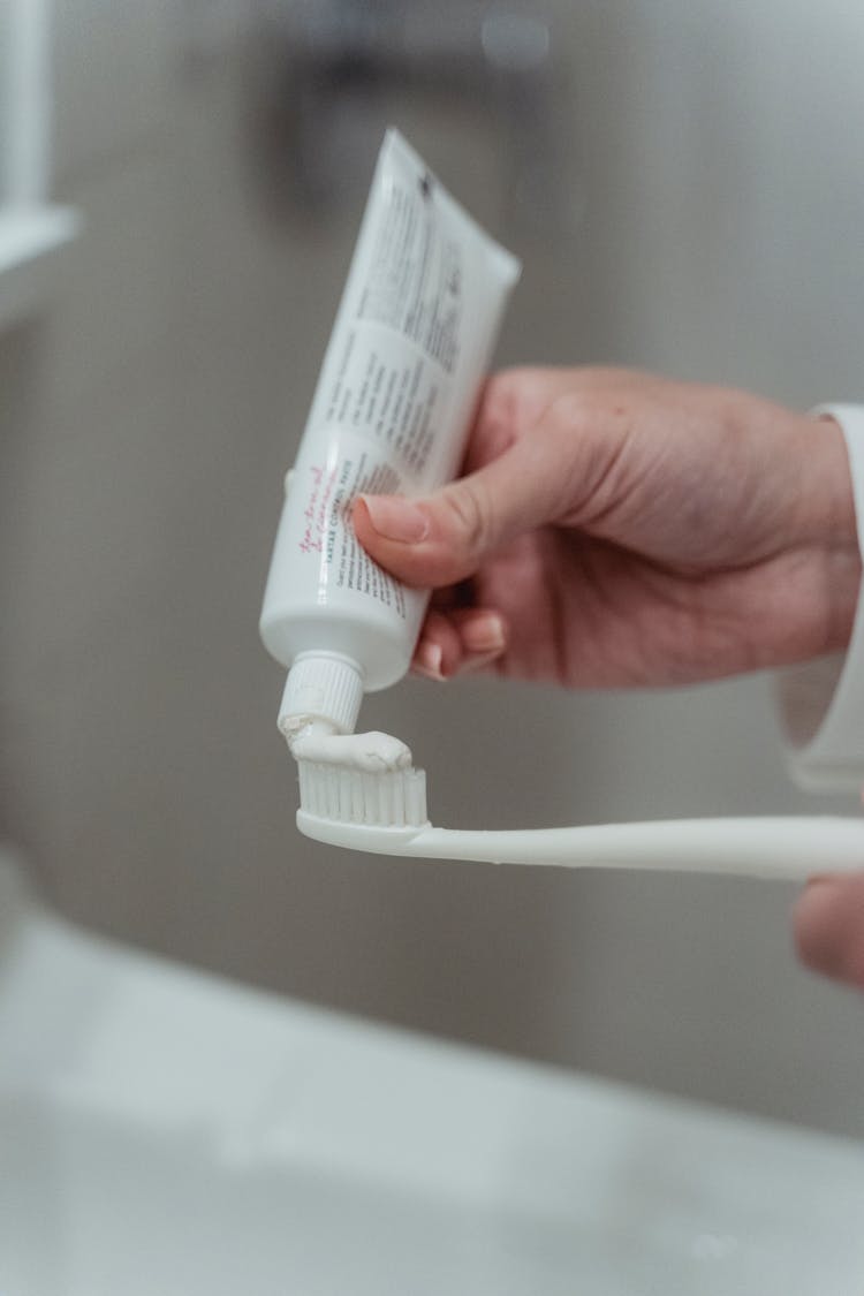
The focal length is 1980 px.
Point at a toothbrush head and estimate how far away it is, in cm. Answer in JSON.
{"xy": [361, 805], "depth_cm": 39.1}
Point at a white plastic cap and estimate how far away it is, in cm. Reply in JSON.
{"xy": [321, 692], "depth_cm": 40.0}
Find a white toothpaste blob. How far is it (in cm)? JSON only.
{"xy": [350, 749], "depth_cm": 38.4}
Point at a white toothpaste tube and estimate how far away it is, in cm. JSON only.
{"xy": [380, 436], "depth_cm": 44.0}
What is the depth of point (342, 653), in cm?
41.0
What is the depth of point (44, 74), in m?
0.598
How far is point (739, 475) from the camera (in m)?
0.505
